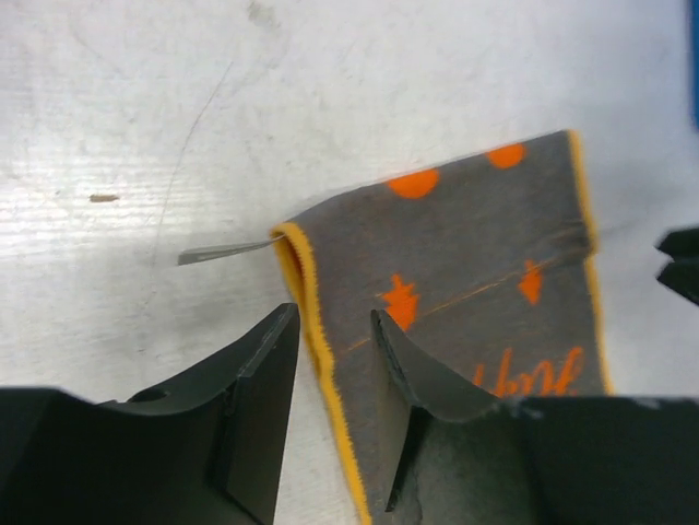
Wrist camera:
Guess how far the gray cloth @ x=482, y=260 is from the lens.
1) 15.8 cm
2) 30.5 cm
2
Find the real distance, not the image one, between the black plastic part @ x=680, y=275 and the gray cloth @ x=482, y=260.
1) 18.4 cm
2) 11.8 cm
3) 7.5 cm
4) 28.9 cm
2
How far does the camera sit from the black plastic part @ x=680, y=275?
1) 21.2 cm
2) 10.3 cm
1
